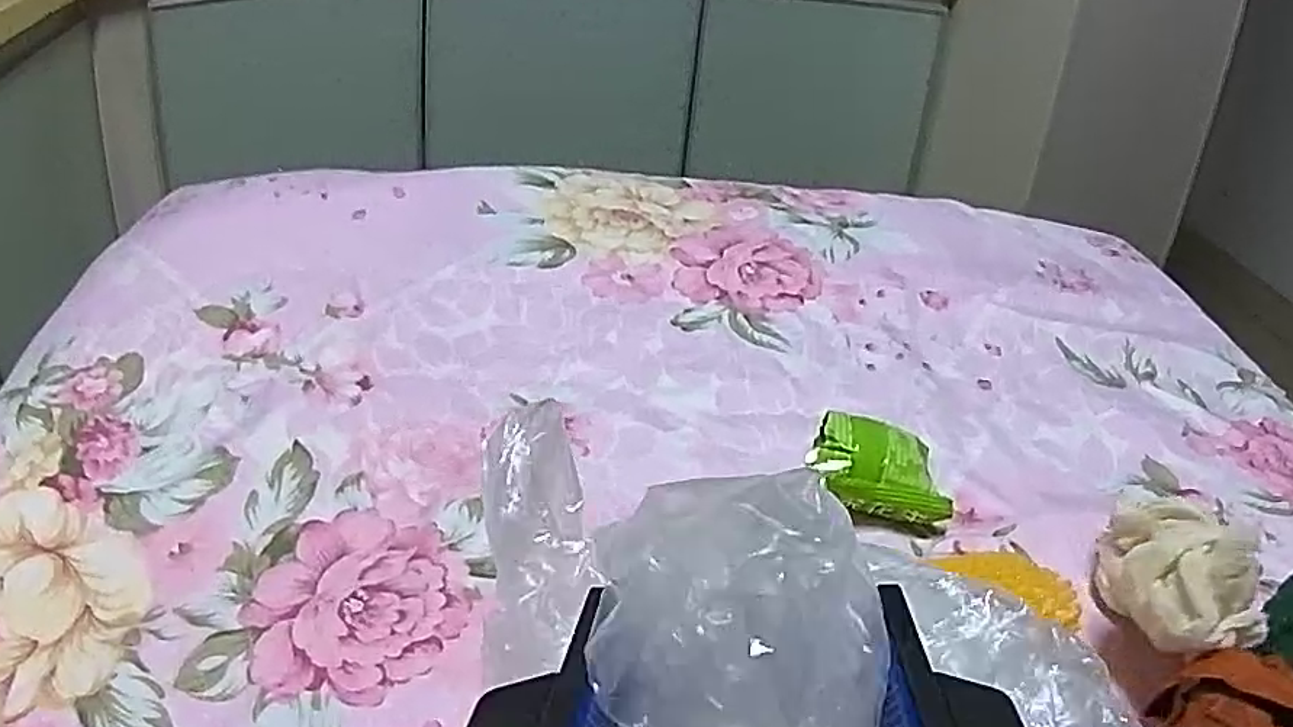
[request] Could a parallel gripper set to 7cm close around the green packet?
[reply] Yes
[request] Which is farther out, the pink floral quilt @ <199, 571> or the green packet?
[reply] The green packet
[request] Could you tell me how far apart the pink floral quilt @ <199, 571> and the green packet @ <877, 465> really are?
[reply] 23.8cm
